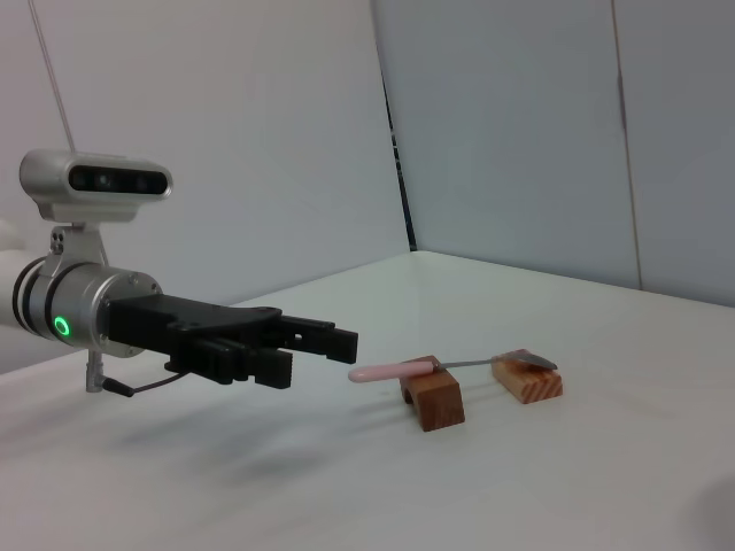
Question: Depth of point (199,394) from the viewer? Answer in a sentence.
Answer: Point (199,394) sits 60.5 centimeters from the camera.

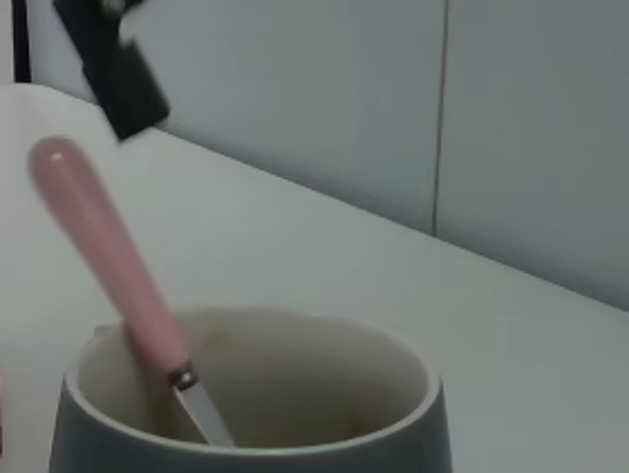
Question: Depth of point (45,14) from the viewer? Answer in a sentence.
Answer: Point (45,14) sits 92.4 centimeters from the camera.

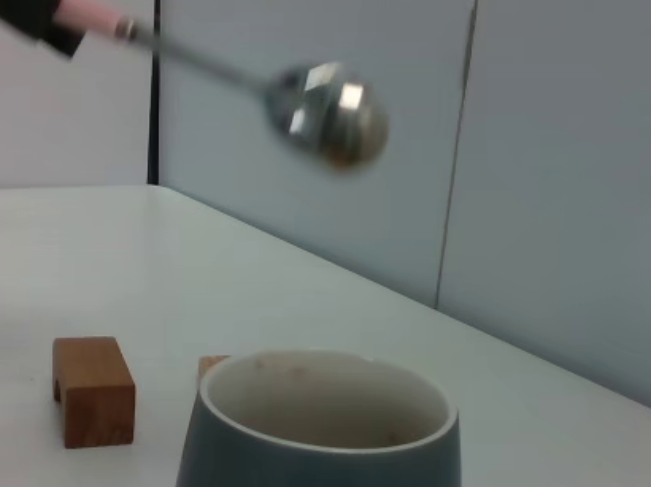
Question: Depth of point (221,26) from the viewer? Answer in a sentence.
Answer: Point (221,26) sits 84.9 centimeters from the camera.

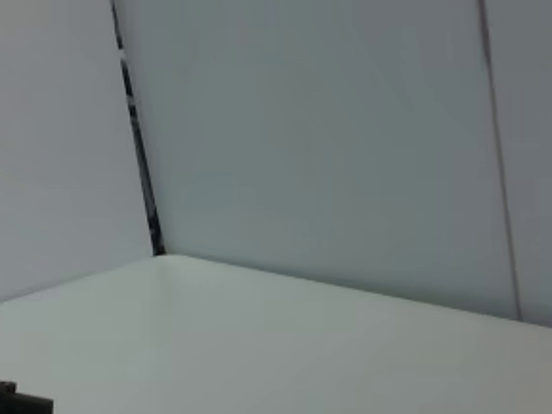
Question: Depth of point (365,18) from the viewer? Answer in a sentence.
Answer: Point (365,18) sits 74.1 centimeters from the camera.

